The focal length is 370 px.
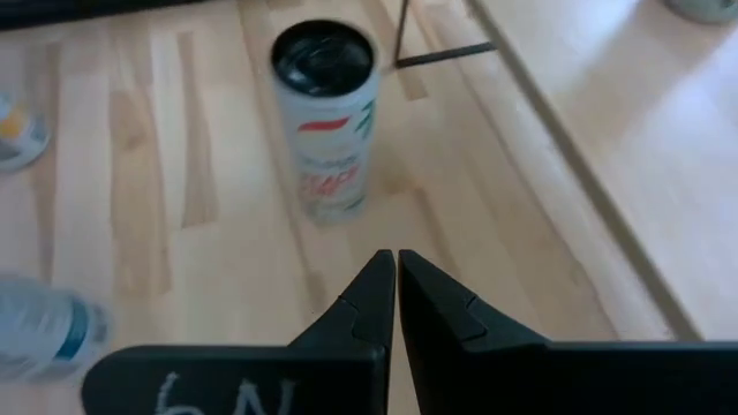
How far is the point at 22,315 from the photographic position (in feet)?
0.631

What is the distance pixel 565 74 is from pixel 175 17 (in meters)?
0.412

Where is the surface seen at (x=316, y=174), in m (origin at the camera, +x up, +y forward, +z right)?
(0.019, 0.241, -0.032)

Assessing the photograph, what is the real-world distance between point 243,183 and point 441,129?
0.192m

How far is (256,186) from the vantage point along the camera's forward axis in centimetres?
32.9

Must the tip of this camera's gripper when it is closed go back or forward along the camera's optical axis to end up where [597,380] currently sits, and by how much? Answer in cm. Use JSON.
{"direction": "back", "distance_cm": 7.4}

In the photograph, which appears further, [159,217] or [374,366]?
[159,217]

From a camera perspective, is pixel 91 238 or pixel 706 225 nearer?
pixel 706 225

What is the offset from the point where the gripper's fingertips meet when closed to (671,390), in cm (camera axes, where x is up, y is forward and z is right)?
(0.1, -7.3, 1.9)

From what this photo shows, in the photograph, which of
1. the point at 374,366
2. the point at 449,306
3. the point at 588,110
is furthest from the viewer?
the point at 588,110

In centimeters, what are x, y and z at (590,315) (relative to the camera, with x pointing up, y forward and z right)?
(-8.7, 29.3, 17.6)

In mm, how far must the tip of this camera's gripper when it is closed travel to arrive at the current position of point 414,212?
219

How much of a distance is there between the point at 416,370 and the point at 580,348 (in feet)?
0.185

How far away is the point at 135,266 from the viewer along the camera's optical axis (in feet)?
0.959

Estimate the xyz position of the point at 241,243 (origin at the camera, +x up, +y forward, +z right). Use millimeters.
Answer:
(-31, 305, -102)

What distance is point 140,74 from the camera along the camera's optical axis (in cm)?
37.9

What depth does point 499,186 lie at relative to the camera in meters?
0.342

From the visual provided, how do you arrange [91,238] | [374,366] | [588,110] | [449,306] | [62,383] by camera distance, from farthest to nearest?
[91,238] → [62,383] → [588,110] → [449,306] → [374,366]

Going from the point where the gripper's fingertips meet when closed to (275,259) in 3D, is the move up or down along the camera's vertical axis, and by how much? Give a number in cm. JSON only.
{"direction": "down", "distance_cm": 2.5}

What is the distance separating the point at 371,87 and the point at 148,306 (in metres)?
0.233

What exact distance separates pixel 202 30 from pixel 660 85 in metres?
0.420

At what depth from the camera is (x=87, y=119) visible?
351 mm

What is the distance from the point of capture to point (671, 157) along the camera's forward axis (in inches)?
7.24

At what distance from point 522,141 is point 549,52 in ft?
0.528

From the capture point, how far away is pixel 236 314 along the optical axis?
28.1 cm

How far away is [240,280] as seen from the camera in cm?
29.2

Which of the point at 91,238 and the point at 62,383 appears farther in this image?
the point at 91,238
